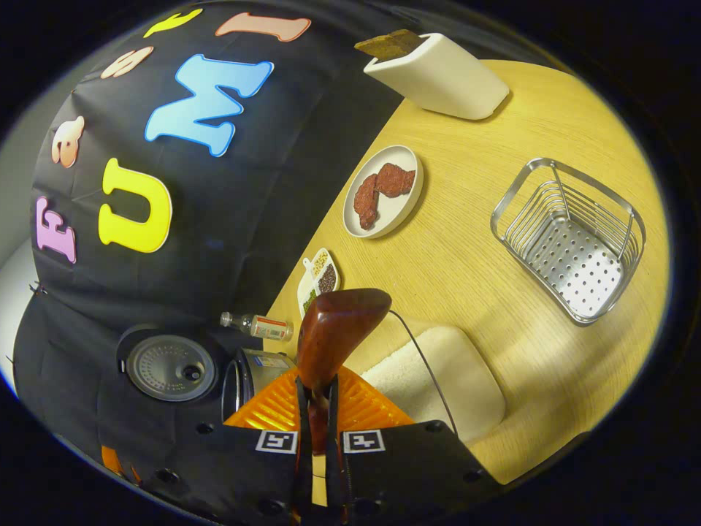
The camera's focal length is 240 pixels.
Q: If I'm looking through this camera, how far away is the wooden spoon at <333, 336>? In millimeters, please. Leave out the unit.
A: 84
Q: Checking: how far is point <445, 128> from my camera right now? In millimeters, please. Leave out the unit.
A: 336
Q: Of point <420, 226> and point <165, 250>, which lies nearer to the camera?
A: point <420, 226>
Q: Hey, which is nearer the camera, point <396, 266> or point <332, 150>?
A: point <396, 266>
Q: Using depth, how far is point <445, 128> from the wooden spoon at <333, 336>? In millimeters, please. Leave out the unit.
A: 440
